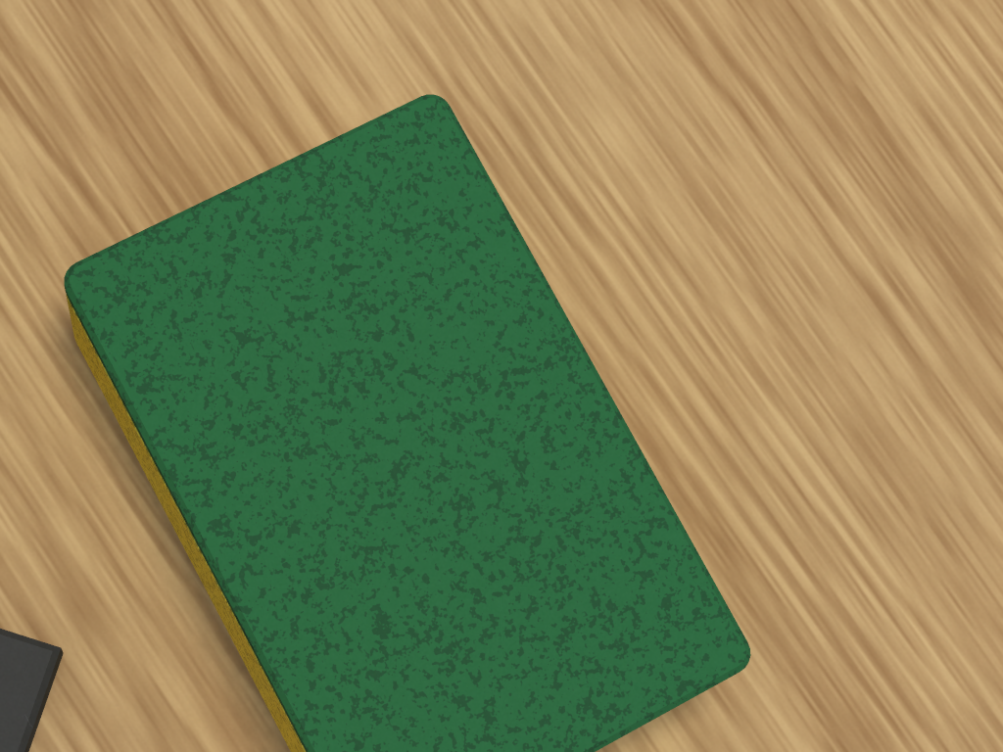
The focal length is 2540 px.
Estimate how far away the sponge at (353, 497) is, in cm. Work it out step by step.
Physical span: about 7.9 cm
Opposite edges: (199, 578), (596, 370)
Apparent span = sqrt((596 - 199)^2 + (578 - 370)^2) = 448 px
Distance from the camera = focal length * physical span / apparent span = 2540 * 7.9 / 448 = 44.8 cm
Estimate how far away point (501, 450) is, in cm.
43.4
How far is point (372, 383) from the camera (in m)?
0.43
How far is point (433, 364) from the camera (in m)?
0.44
